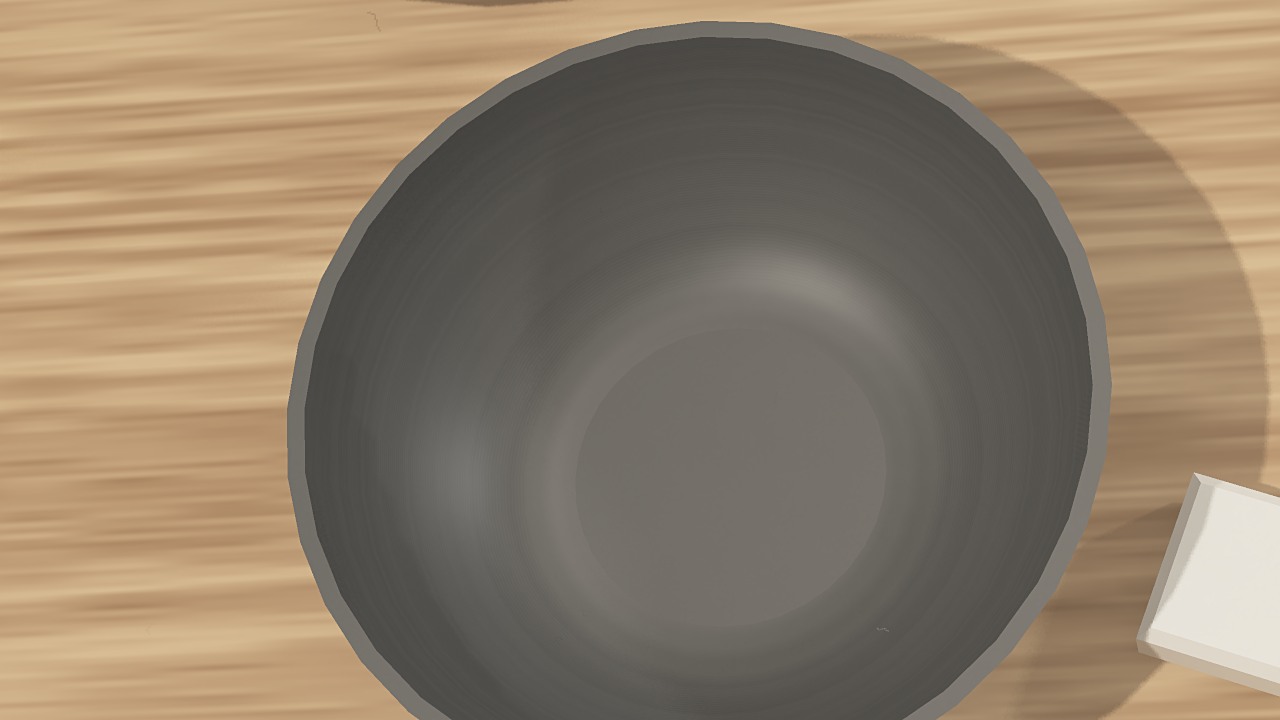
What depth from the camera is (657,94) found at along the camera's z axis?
573 millimetres

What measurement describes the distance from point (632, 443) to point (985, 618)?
7.7cm

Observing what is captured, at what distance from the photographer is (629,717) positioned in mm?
553

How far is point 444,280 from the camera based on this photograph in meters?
0.576

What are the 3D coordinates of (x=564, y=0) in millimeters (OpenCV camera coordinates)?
(-14, -66, 619)

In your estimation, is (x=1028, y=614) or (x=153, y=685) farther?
(x=153, y=685)

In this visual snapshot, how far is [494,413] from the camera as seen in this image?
1.909ft

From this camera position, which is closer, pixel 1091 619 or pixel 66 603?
pixel 1091 619

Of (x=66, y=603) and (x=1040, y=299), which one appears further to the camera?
(x=66, y=603)

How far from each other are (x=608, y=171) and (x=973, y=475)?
0.083 metres

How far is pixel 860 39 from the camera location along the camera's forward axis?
1.983 feet

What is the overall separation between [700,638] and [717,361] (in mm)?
50

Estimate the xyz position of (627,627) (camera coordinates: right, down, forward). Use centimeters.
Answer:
(-0.2, 4.5, 56.8)

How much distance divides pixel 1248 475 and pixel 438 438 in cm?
13.7

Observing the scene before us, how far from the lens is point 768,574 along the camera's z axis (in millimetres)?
567

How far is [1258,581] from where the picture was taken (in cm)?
54.2

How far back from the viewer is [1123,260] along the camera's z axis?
580mm
